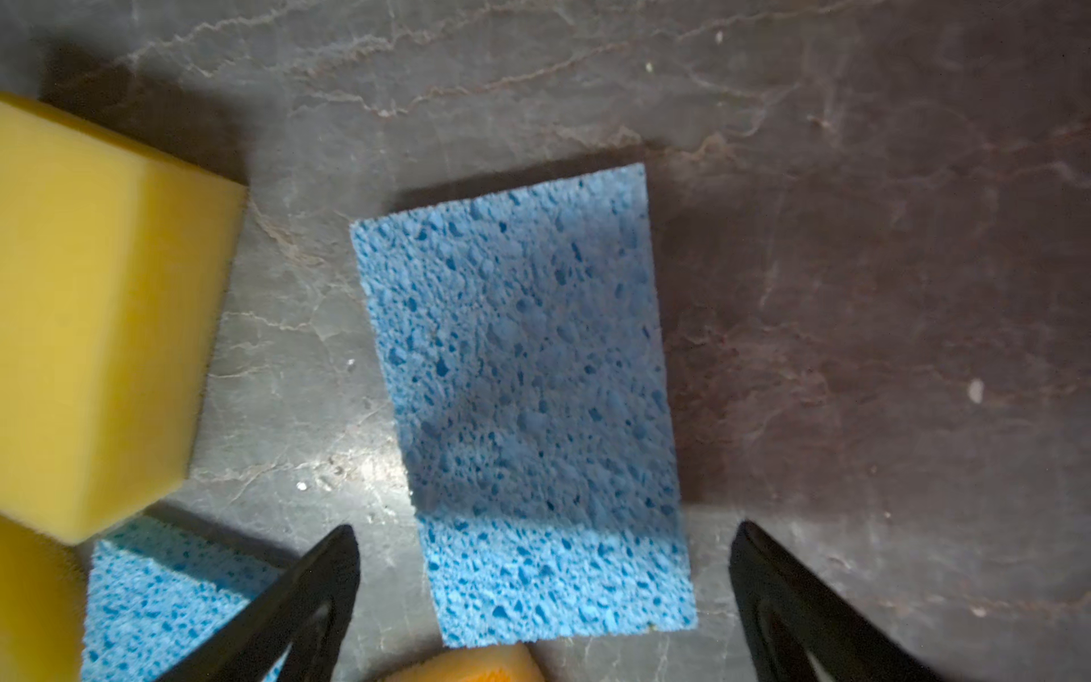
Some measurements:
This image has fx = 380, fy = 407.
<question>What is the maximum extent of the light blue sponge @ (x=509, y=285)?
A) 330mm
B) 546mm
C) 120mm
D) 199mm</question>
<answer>C</answer>
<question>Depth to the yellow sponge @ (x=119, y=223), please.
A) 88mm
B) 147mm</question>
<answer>A</answer>
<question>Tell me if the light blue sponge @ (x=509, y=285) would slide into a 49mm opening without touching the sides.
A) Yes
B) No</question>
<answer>B</answer>
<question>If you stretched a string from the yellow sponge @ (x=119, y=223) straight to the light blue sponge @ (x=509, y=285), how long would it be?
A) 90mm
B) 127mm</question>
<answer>A</answer>
